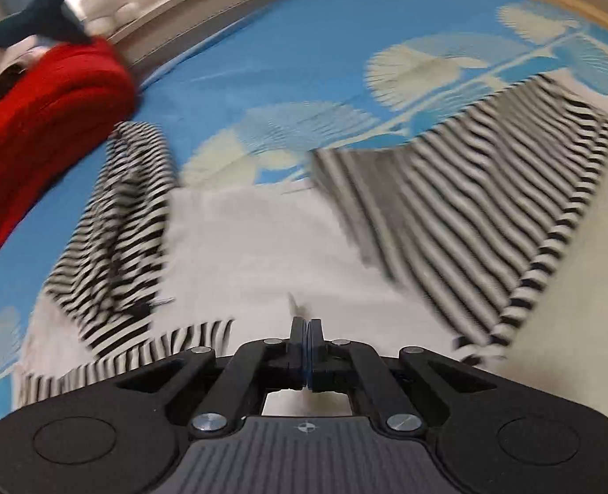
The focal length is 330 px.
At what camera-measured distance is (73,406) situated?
0.172ft

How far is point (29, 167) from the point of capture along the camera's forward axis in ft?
1.75

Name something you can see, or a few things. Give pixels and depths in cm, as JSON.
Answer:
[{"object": "sleeve", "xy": [465, 217], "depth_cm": 24.1}, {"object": "loose hood", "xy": [125, 217], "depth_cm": 38.0}]

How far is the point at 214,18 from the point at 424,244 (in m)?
1.05

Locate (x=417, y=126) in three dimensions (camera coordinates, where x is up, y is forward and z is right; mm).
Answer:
(128, 319, 120)

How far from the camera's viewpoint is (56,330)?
0.33 metres

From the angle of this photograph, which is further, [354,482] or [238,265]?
[238,265]

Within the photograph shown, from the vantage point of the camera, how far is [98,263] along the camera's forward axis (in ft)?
1.10

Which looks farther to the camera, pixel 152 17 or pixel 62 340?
pixel 152 17

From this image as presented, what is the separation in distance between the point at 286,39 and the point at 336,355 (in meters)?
0.63

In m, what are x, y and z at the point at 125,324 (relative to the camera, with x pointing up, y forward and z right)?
(-0.079, 0.300, -0.185)

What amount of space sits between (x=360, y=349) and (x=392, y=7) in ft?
2.22

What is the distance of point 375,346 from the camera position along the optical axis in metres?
0.22

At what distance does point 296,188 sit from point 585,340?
0.29 metres

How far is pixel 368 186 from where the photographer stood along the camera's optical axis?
0.26 m

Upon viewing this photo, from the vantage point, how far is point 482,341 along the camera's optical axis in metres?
0.19

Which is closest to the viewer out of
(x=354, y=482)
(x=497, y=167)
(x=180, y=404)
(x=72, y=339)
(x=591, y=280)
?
(x=354, y=482)

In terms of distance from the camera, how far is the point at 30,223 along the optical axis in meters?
0.56
